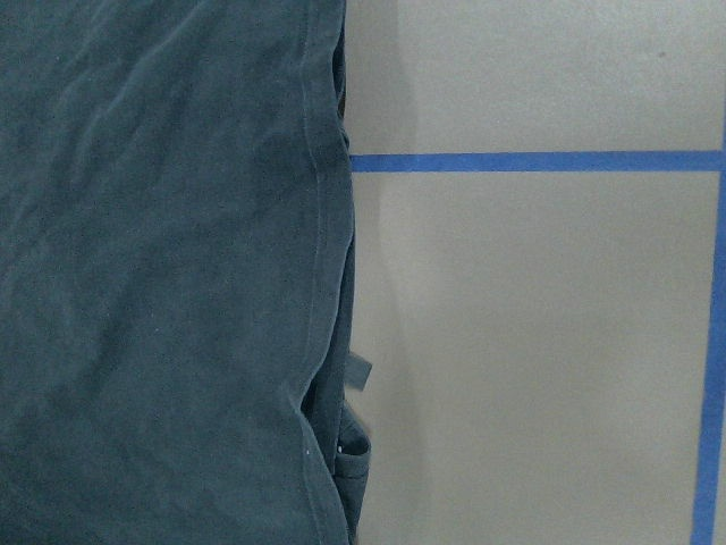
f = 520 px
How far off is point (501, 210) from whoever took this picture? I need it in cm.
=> Point (501, 210) sits about 28.1 cm away.
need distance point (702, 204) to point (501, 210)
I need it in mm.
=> Roughly 95 mm.
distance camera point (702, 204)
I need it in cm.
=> The depth is 25.6 cm.
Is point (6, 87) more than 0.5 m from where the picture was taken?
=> no
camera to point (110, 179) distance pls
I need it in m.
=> It's 0.329 m away.
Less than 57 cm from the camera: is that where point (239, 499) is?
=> yes
